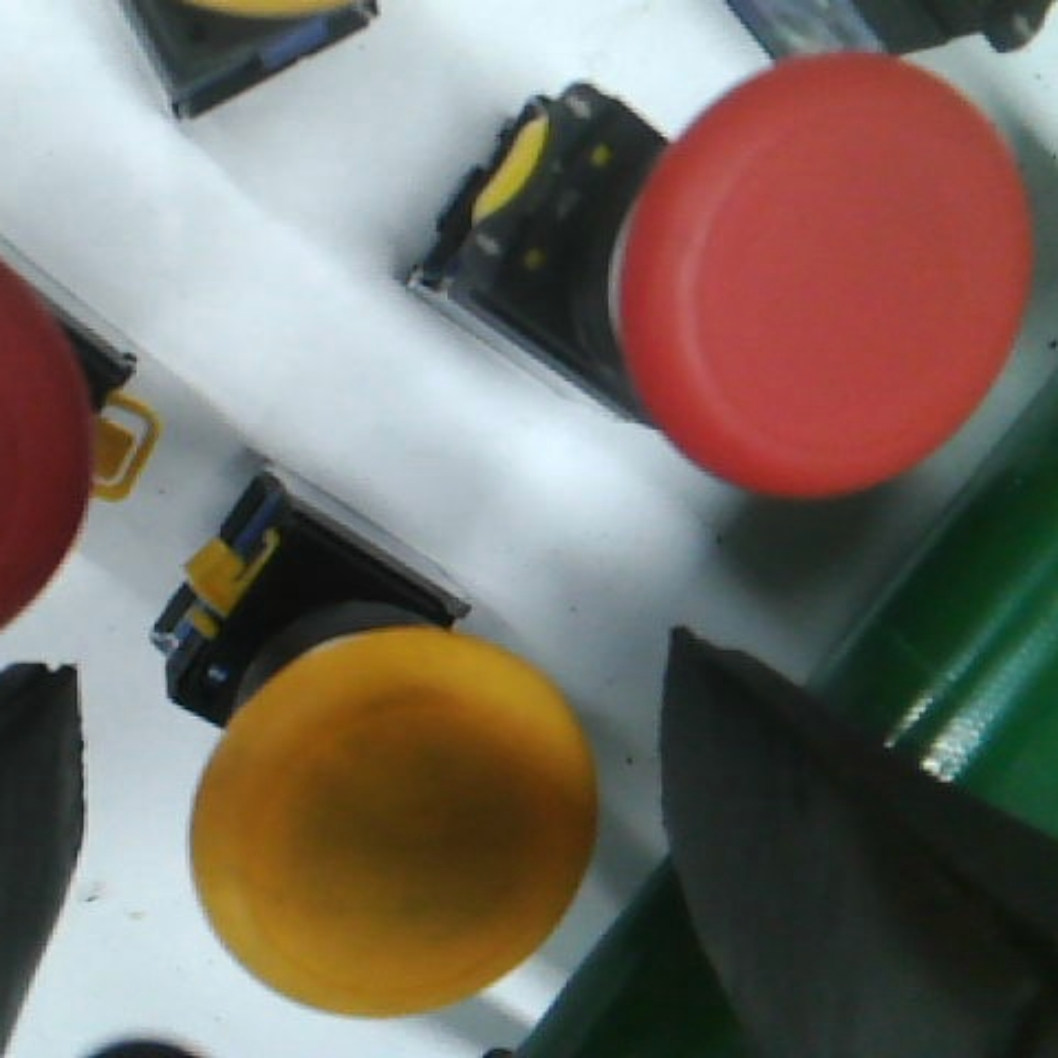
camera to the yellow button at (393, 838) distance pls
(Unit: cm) 9.7
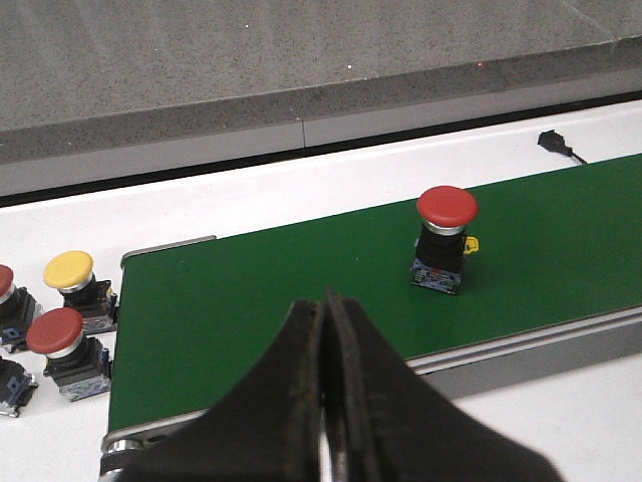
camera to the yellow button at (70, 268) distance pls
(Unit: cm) 39.4
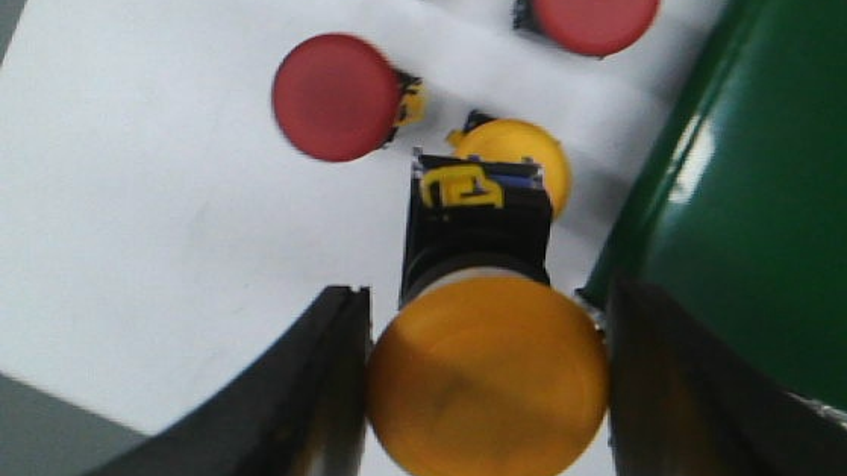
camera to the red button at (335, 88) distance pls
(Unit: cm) 22.2
